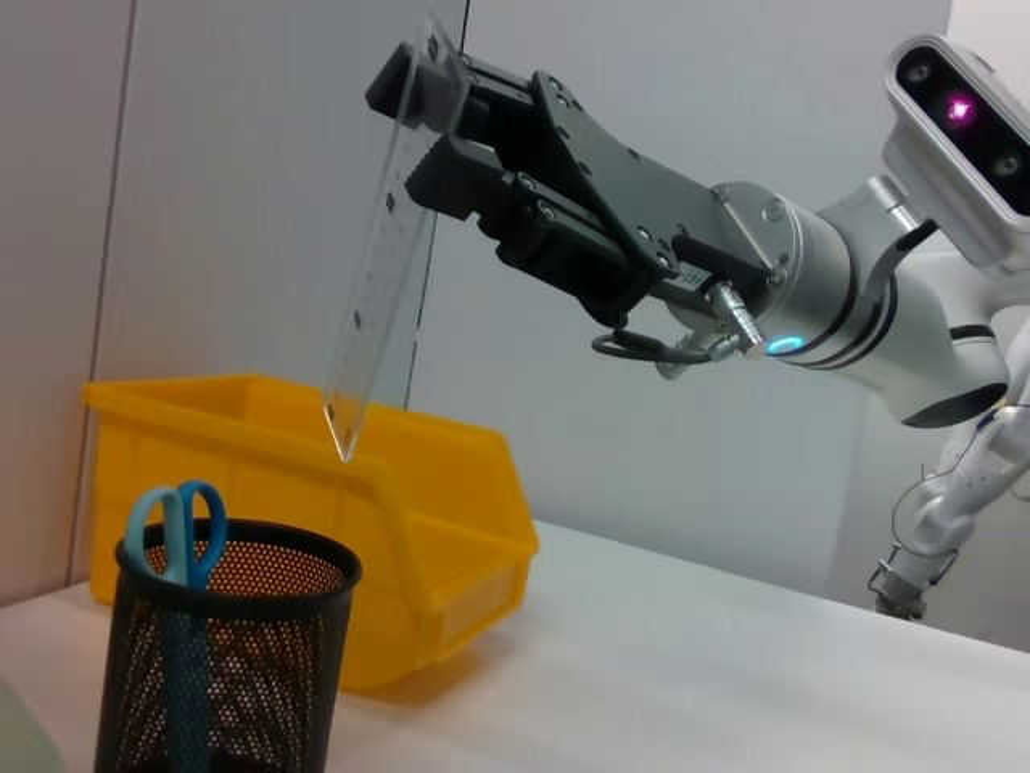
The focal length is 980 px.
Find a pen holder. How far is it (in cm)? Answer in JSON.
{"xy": [226, 678], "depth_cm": 31.3}
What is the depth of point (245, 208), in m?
0.639
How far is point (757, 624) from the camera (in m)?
0.688
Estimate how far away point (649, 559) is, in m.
0.803
